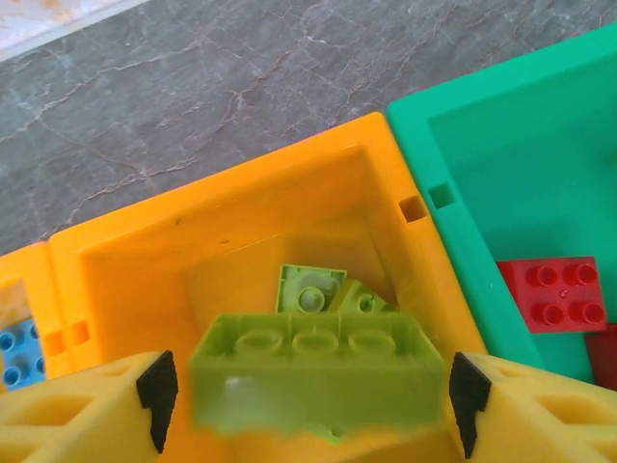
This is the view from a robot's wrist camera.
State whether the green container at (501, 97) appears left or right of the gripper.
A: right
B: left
A
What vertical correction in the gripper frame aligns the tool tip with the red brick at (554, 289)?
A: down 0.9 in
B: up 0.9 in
A
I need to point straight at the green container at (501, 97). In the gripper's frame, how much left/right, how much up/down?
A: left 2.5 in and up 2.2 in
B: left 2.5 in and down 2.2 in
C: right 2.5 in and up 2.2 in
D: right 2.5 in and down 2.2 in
C
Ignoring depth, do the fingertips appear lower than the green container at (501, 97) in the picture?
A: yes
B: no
A
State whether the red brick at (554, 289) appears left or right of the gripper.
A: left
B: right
B
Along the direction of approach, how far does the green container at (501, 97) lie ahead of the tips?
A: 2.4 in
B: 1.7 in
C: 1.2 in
A
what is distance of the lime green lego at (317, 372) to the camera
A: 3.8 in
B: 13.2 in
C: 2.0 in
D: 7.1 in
A
